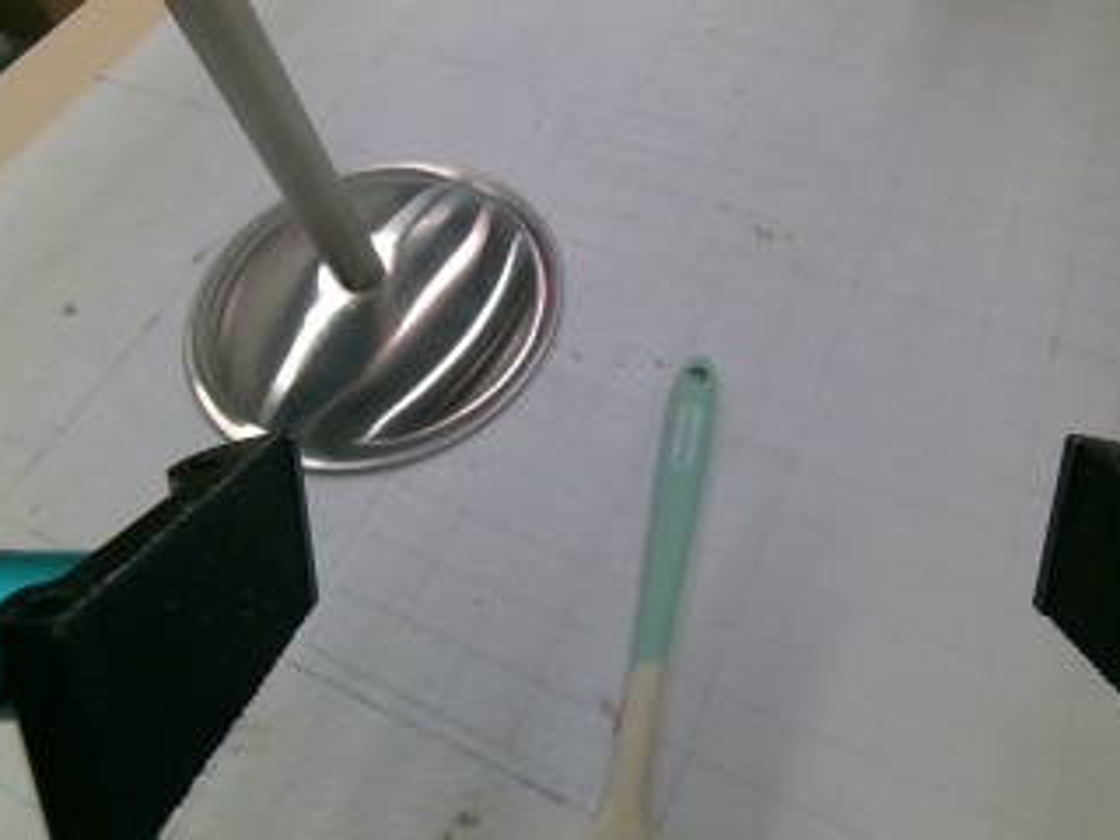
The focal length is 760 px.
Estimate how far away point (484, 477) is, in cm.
25.9
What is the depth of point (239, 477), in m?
0.080
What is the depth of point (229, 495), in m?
0.078
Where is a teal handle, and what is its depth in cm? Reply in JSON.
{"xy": [694, 393], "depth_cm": 26.8}
